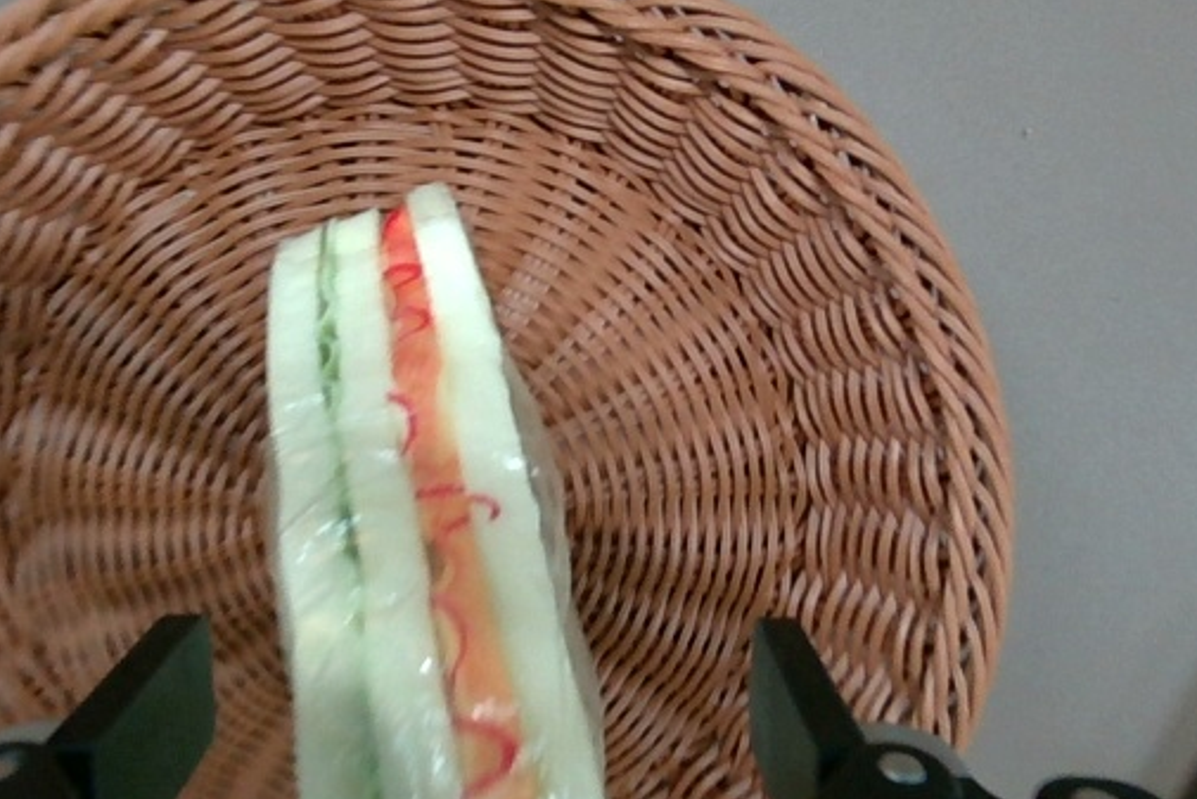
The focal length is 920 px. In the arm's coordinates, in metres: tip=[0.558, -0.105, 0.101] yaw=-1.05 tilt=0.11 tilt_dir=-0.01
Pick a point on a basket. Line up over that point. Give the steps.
Basket: at (735, 314)
Where the gripper would land: (488, 634)
Offset right in the image ≈ 0.067 m
Offset up in the image ≈ 0.052 m
Image right, in the arm's axes = (cos(yaw), sin(yaw)) = (cos(-1.05), sin(-1.05)) = (0.498, -0.867)
Image up, in the arm's axes = (-sin(yaw), cos(yaw)) = (0.867, 0.498)
Move = offset right × image right + offset up × image up = 0.067 × (0.498, -0.867) + 0.052 × (0.867, 0.498) = (0.078, -0.032) m
Goal = tip + move = (0.558, -0.105) + (0.078, -0.032) = (0.636, -0.137) m
Distance to move = √(0.078² + (-0.032)²) = 0.084 m
Lined up to begin with (within 0.02 m)? 0.084 ≥ 0.02, so no
